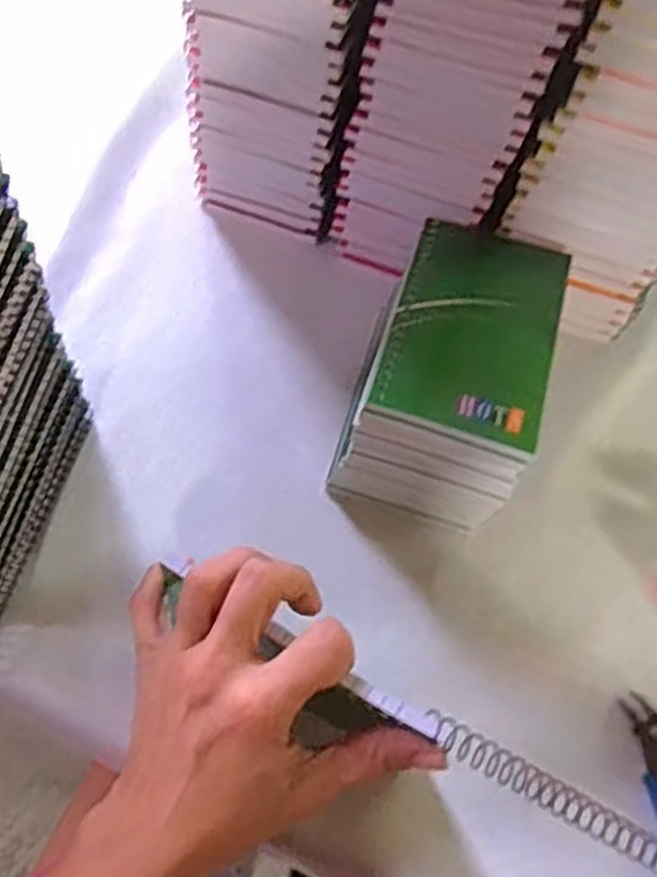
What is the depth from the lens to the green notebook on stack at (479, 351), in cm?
40.5
